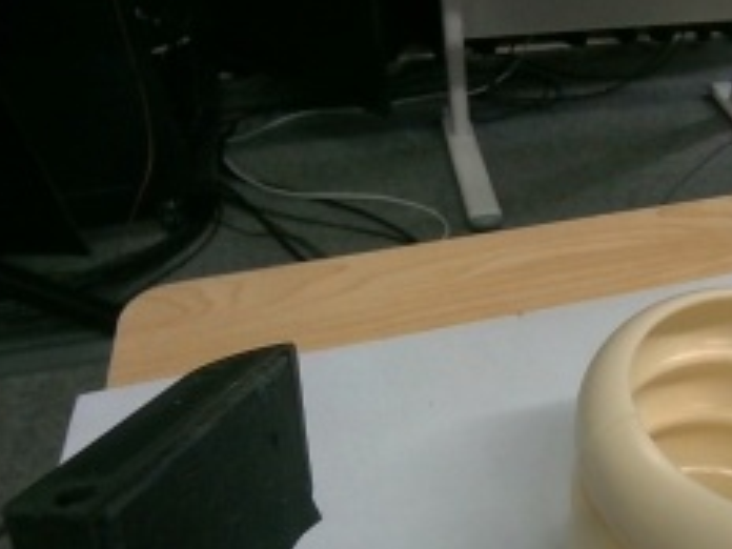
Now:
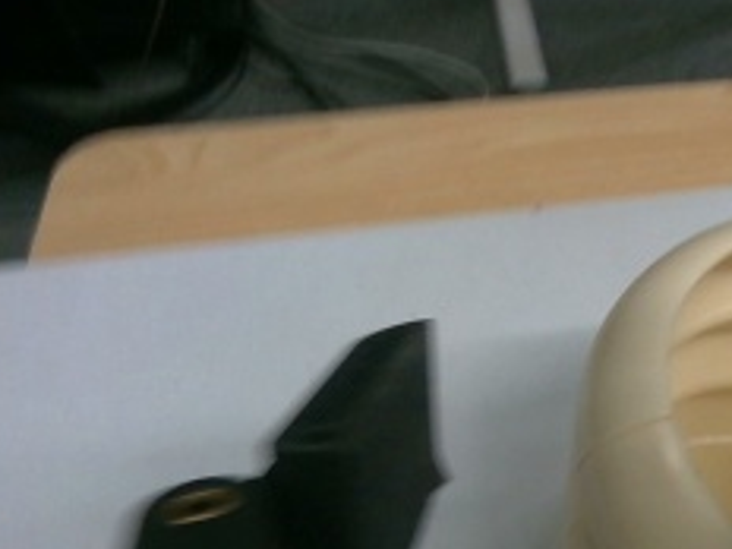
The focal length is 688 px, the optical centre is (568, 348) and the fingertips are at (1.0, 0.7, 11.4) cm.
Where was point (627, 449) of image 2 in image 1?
[609, 437]
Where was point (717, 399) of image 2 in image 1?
[671, 435]
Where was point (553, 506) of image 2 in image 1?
[560, 526]
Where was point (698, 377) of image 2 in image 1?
[658, 416]
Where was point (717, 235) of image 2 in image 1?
[655, 307]
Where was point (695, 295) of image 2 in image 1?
[645, 347]
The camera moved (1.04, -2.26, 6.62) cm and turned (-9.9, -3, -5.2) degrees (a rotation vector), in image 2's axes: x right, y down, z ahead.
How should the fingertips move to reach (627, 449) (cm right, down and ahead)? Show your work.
Match in image 1: (609, 437)
Lens distortion: small
Corrected for the turn = (609, 437) rotated by (9.9, 3, 5.2) degrees = (642, 323)
Shift in y = 323 - 449 = -126 px
Pixels from centre = 323 - 348 = -25 px
Depth = (focal length * move down - pixels from centre * move ahead) / shift = (688 * (-2.26) - (-25) * 6.62) / (-126) = (-1554.88 - (-165.5)) / (-126) = -1389.38 / (-126) = 11.0 cm
Right of the camera = (x - centre x) * depth / focal length = (627 - 568) * 11.0 / 688 = 0.9 cm
Down from the camera = (y - centre y) * depth / focal length = (449 - 348) * 11.0 / 688 = 1.6 cm
Offset = (right, down, depth) - fingertips = (0.9, 1.6, 11.0) - (1.0, 0.7, 11.4) = (-0.1, 0.9, -0.4) cm
Between the fingers? yes
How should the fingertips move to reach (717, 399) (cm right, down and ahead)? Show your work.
Match in image 1: (671, 435)
Lens distortion: small
Corrected for the turn = (671, 435) rotated by (9.9, 3, 5.2) degrees = (704, 327)
Shift in y = 327 - 399 = -72 px
Pixels from centre = 327 - 348 = -21 px
Depth = (focal length * move down - pixels from centre * move ahead) / shift = (688 * (-2.26) - (-21) * 6.62) / (-72) = (-1554.88 - (-139.02)) / (-72) = -1415.86 / (-72) = 19.7 cm
Right of the camera = (x - centre x) * depth / focal length = (717 - 568) * 19.7 / 688 = 4.3 cm
Down from the camera = (y - centre y) * depth / focal length = (399 - 348) * 19.7 / 688 = 1.5 cm
Offset = (right, down, depth) - fingertips = (4.3, 1.5, 19.7) - (1.0, 0.7, 11.4) = (3.3, 0.8, 8.3) cm
Between the fingers? no
